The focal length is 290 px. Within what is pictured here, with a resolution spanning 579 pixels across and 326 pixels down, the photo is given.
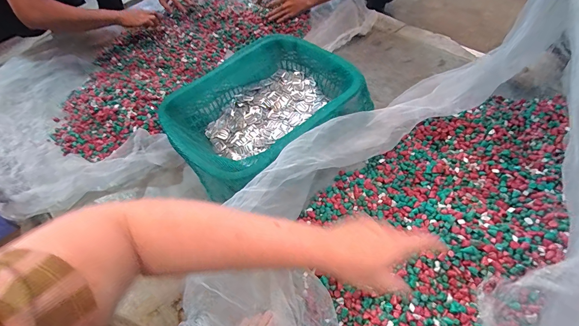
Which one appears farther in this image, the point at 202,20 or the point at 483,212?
the point at 202,20

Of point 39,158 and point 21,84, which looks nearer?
point 39,158

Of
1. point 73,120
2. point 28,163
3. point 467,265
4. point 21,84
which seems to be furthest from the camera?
point 21,84

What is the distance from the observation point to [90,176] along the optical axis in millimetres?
762

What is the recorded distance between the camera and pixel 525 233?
1.919ft

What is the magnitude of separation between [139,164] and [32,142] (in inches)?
16.44

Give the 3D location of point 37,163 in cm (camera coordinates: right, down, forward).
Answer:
(-71.6, 0.2, 83.0)

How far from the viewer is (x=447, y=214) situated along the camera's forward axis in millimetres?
618

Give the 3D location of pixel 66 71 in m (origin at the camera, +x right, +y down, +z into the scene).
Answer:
(-0.818, -0.334, 1.069)

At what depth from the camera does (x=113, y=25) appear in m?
1.093

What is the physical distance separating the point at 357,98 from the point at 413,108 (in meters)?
0.150

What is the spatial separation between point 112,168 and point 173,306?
1.292ft

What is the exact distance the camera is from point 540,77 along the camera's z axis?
826 millimetres

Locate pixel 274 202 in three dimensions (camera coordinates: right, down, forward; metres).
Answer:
(-0.028, 0.075, 0.561)

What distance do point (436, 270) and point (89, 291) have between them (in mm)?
561

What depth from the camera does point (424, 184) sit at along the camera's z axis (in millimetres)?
682

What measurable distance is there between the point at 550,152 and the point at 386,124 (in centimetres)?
39.0

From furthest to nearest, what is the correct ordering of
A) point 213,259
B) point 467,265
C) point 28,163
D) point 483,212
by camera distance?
point 28,163 > point 483,212 > point 467,265 > point 213,259

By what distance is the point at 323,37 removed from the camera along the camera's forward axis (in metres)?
1.086

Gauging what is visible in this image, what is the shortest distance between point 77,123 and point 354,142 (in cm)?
84.6

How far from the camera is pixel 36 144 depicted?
0.898m

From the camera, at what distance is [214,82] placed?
2.572 feet
